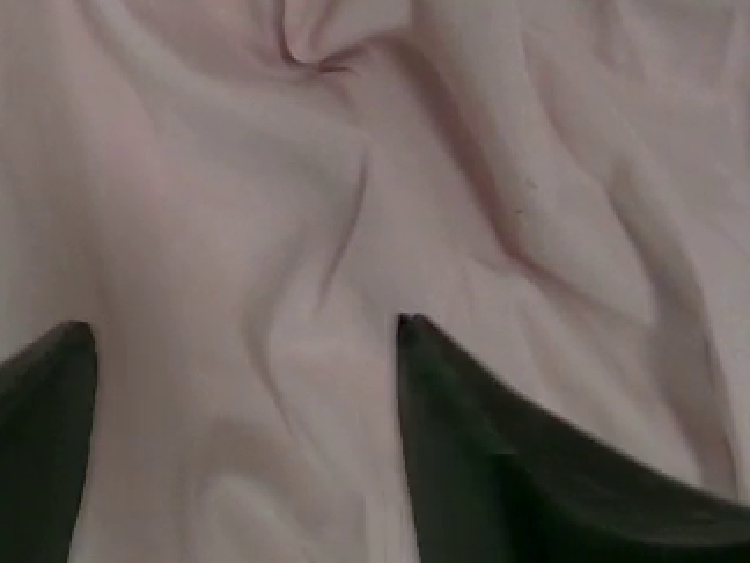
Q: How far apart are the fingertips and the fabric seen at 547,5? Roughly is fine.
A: Something like 13 cm.
